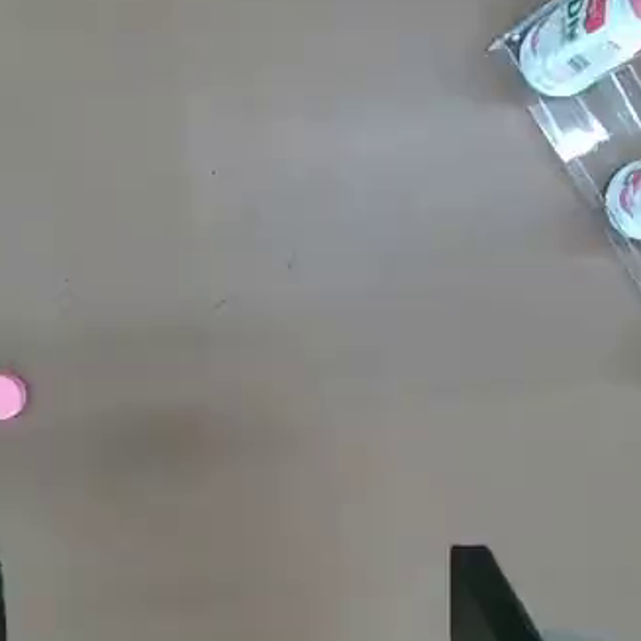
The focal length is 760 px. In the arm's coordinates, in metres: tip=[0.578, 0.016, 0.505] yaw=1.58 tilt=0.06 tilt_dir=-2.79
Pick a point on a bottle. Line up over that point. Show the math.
Bottle: pixel (628, 8)
Going straight down, the gripper lands at: (279, 317)
Error right in the image ≈ 0.213 m
Error up in the image ≈ 0.201 m
Image right, in the arm's axes = (cos(yaw), sin(yaw)) = (cos(1.58), sin(1.58)) = (-0.009, 1.000)
Image up, in the arm's axes = (-sin(yaw), cos(yaw)) = (-1.000, -0.009)
Move = error right × image right + error up × image up = 0.213 × (-0.009, 1.000) + 0.201 × (-1.000, -0.009) = (-0.203, 0.211) m
Goal = tip + move = (0.578, 0.016) + (-0.203, 0.211) = (0.375, 0.227) m
Distance to move = √((-0.203)² + 0.211²) = 0.293 m
Lined up before the move (within 0.02 m)? 0.293 ≥ 0.02, so no
